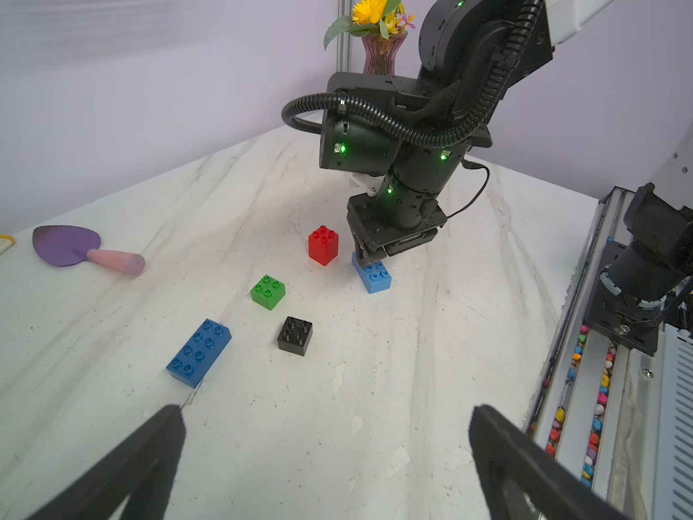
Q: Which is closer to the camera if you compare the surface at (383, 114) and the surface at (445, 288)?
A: surface at (383, 114)
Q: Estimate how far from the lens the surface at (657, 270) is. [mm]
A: 361
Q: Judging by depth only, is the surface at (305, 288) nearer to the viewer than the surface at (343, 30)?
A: Yes
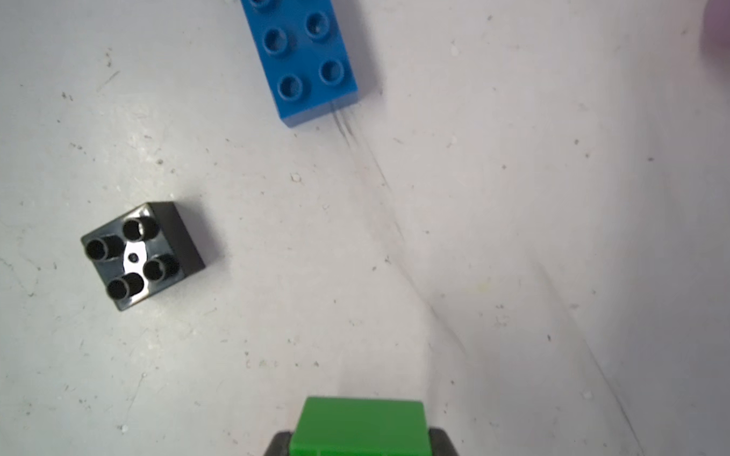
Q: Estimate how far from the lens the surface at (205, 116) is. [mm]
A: 157
